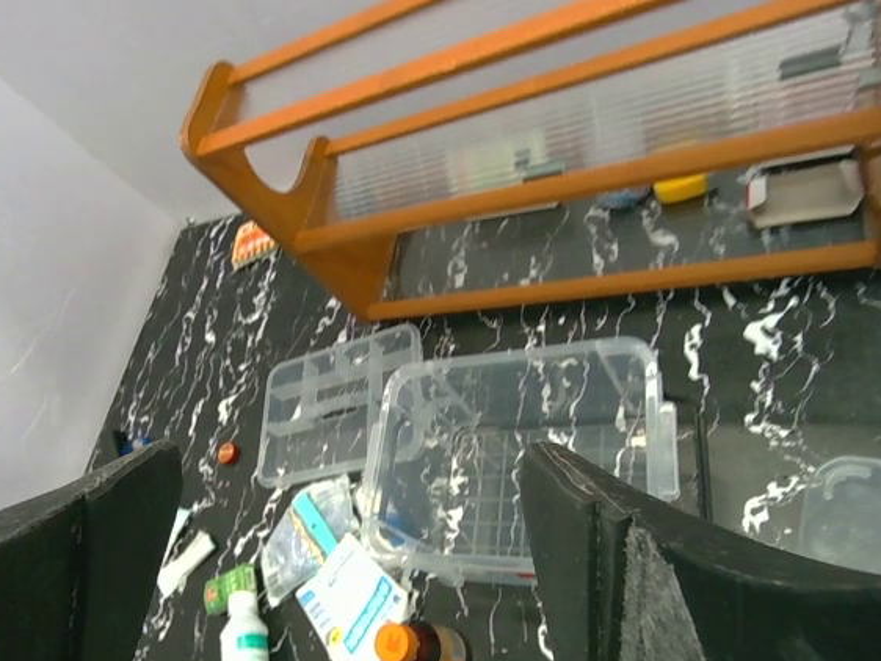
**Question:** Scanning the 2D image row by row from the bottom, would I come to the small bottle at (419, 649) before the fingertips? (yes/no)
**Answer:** Yes

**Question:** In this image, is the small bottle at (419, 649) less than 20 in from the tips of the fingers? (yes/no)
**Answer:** Yes

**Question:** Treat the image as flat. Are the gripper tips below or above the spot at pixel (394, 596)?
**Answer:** Above

